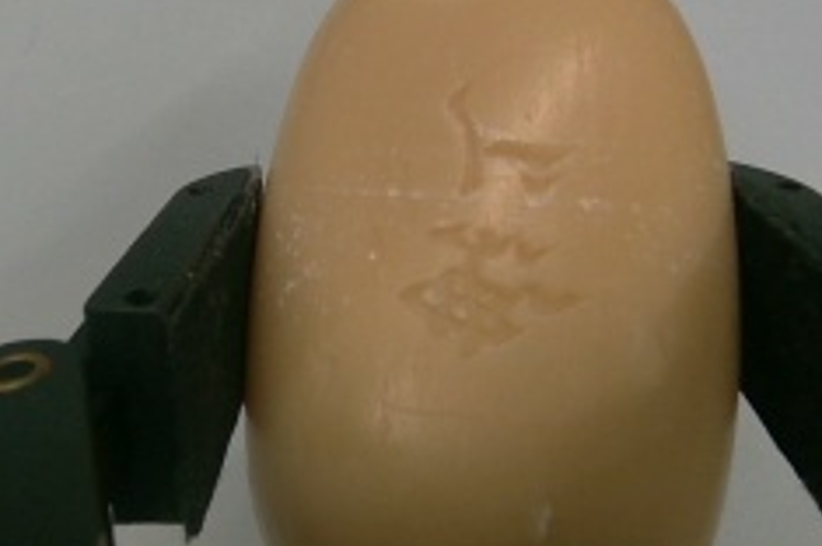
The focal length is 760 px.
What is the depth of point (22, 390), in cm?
6.3
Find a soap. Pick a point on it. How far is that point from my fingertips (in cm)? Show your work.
Where the fingertips would meet: pixel (471, 218), depth ~ 11.2 cm
Soap: pixel (491, 323), depth ~ 7.5 cm
Forward = object depth - fingertip depth = 7.5 - 11.2 = -3.7 cm
Right of the fingertips ~ -0.2 cm
Down from the fingertips ~ 0.8 cm
Distance = sqrt(forward**2 + right**2 + down**2) = sqrt((-3.7)**2 + (-0.2)**2 + 0.8**2) = 3.8 cm
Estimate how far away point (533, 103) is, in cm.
8.3
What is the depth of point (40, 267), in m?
0.163
